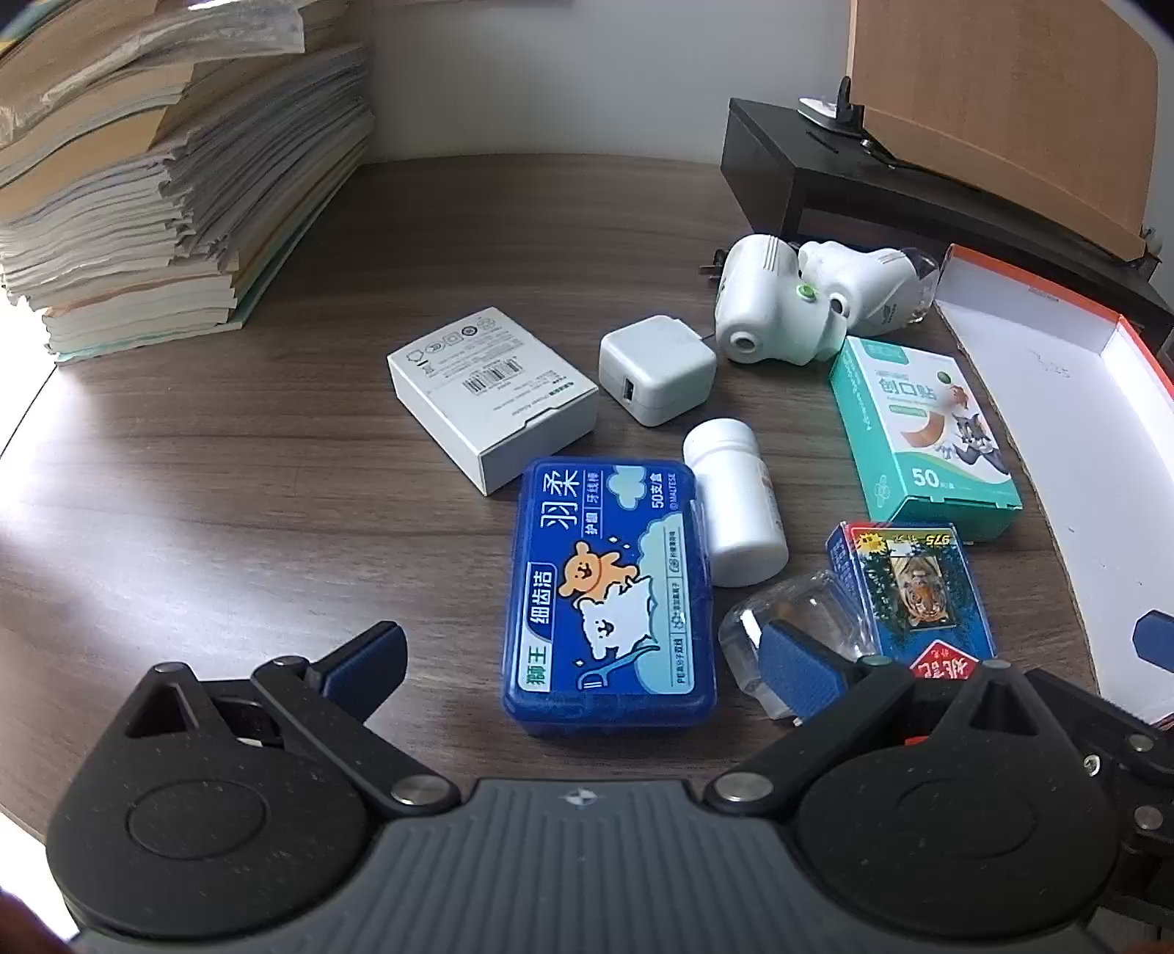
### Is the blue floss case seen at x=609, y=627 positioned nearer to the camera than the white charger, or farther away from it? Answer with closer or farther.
closer

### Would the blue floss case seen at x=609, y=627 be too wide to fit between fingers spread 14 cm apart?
no

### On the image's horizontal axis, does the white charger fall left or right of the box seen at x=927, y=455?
left

